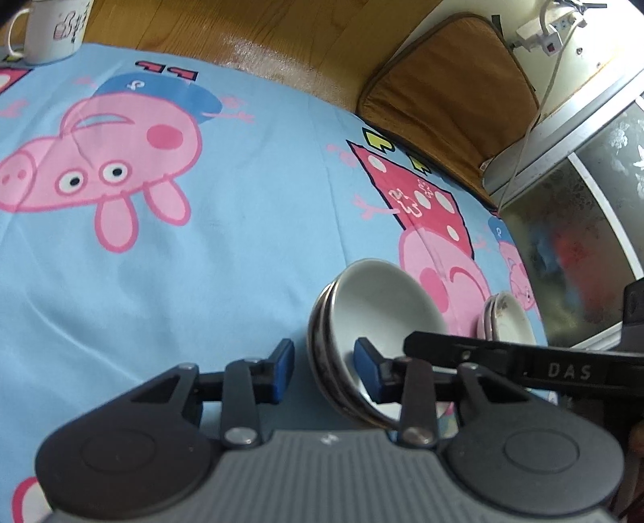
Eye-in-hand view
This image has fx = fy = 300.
distance from camera to the spot at pixel (128, 89) (inches)? Number only.
7.5
How far does the spot at pixel (147, 360) lie from the point of view of this shot (inches)? Number only.
4.8
What's the z-distance of the spot at pixel (316, 156) from the camera (inches)? Number only.
11.2
distance the spot at pixel (128, 89) and the spot at pixel (241, 213)
Report lengths in inches. Number only.
7.1
Judge whether the spot at pixel (241, 213) lies more than 3.5 in away from the camera. Write 1 for yes and 0 for no.
1
